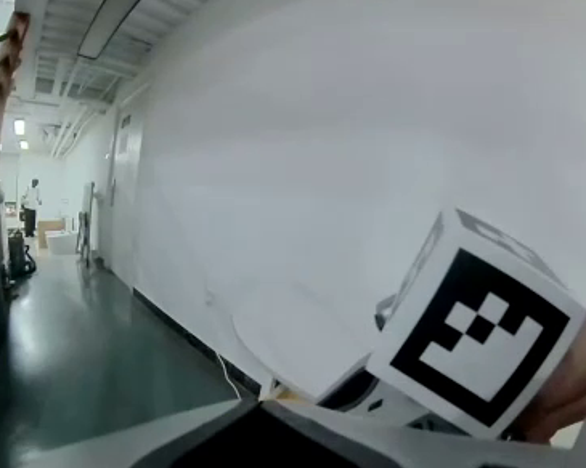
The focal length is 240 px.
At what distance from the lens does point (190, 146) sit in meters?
1.56

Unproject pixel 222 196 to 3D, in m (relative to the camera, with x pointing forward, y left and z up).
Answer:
(1.350, 0.394, 0.222)

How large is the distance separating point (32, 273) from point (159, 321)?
226.8cm

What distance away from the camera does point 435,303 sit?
0.270 feet

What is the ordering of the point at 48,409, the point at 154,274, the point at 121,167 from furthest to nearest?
the point at 121,167 > the point at 154,274 > the point at 48,409

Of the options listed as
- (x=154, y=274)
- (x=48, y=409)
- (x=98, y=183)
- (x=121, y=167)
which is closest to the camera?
(x=48, y=409)

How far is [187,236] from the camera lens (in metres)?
1.54

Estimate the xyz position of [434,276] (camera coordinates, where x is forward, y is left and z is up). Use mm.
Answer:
(84, -52, -14)

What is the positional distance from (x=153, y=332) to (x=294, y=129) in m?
1.67

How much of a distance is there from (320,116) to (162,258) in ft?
4.97

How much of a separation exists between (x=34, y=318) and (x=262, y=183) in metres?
2.12

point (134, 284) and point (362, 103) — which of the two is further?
point (134, 284)

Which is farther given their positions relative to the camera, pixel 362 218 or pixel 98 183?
pixel 98 183

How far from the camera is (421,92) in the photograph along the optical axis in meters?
0.80

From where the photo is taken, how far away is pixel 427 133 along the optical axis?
79.2 centimetres

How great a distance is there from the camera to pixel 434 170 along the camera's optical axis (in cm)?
77.8

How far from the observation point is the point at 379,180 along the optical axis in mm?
878

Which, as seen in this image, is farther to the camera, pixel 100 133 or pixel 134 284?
pixel 100 133

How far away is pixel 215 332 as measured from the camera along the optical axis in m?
1.35

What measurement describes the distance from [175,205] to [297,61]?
1200mm

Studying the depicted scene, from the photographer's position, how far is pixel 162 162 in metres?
1.79

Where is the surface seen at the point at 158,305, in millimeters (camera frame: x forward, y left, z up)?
(1801, 1151, -582)

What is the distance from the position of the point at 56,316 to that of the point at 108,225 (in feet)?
5.20
